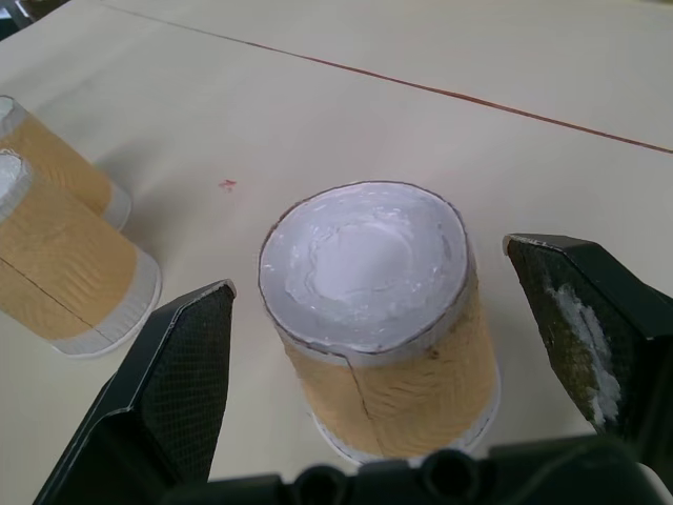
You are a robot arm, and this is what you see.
i need the depth for point column 633, row 382
Answer in a sentence.
Answer: That's 2.4 in.
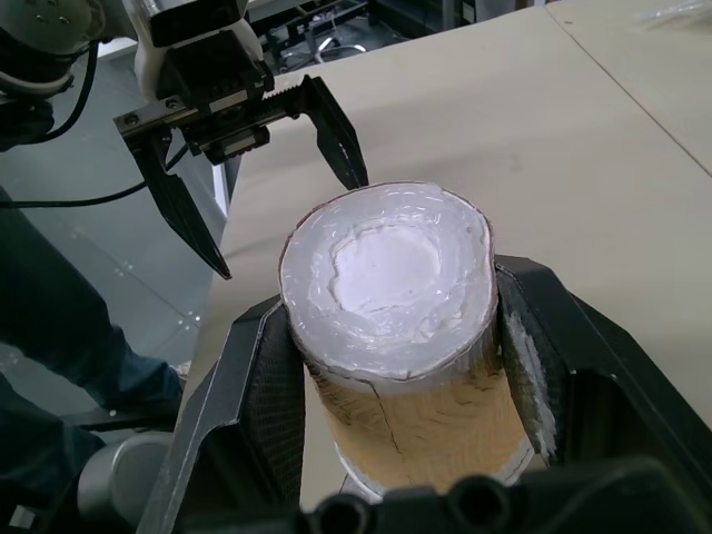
i need the depth for point column 257, row 121
Answer in a sentence.
Answer: That's 8.9 in.
